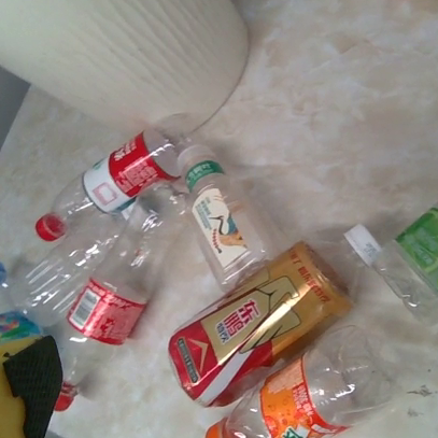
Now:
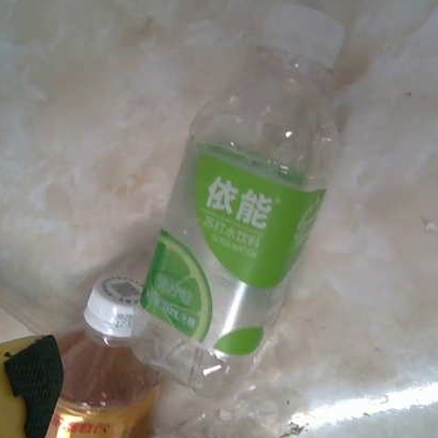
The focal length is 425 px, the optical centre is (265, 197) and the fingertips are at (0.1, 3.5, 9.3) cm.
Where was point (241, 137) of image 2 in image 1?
out of view
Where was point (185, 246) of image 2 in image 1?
out of view
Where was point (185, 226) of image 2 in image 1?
out of view
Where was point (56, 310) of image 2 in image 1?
[291, 238]
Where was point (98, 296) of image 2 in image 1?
[363, 228]
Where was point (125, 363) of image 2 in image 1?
[352, 276]
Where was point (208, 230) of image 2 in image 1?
out of view
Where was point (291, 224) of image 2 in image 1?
out of view
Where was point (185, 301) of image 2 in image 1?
[431, 248]
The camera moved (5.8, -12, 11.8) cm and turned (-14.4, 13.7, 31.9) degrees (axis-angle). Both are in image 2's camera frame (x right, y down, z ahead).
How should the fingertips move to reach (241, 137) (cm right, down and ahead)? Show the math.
Same point in image 1: out of view, so can't triangulate
Estimated depth ≈ 16.1 cm
Right of the camera = (x - centre x) * depth / focal length = (241 - 265) * 16.1 / 425 = -0.9 cm
Down from the camera = (y - centre y) * depth / focal length = (137 - 197) * 16.1 / 425 = -2.3 cm
Offset = (right, down, depth) - fingertips = (-0.9, -2.3, 16.1) - (0.1, 3.5, 9.3) = (-1.0, -5.8, 6.8) cm
Between the fingers? no
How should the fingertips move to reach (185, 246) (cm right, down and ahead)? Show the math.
Same point in image 1: out of view, so can't triangulate
Estimated depth ≈ 16.8 cm
Right of the camera = (x - centre x) * depth / focal length = (185 - 265) * 16.8 / 425 = -3.2 cm
Down from the camera = (y - centre y) * depth / focal length = (246 - 197) * 16.8 / 425 = 1.9 cm
Offset = (right, down, depth) - fingertips = (-3.2, 1.9, 16.8) - (0.1, 3.5, 9.3) = (-3.3, -1.6, 7.5) cm
Between the fingers? no
